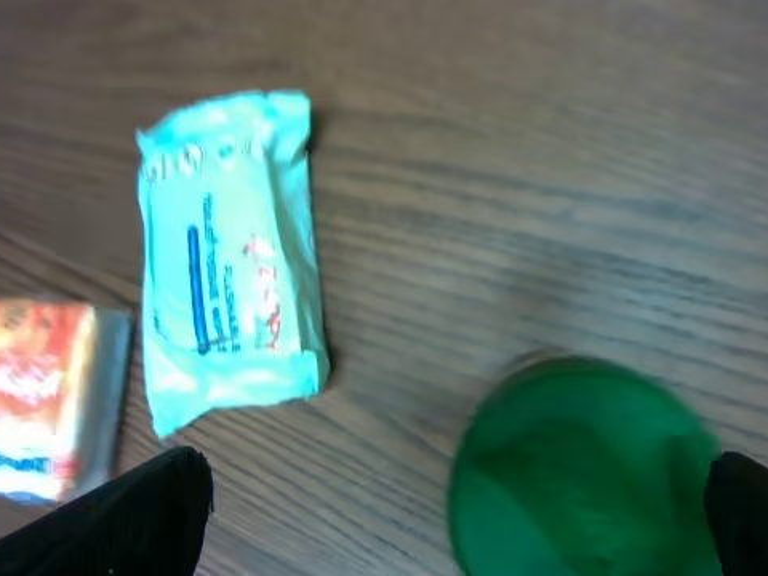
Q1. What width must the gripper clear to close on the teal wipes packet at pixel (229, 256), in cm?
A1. 6.4 cm.

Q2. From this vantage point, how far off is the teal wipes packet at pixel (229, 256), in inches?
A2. 7.5 in.

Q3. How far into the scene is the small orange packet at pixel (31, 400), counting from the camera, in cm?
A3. 19.8 cm.

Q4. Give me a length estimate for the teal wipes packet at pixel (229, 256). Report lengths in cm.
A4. 12.1 cm.

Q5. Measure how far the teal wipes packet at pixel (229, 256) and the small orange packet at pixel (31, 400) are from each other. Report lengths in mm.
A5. 98 mm.

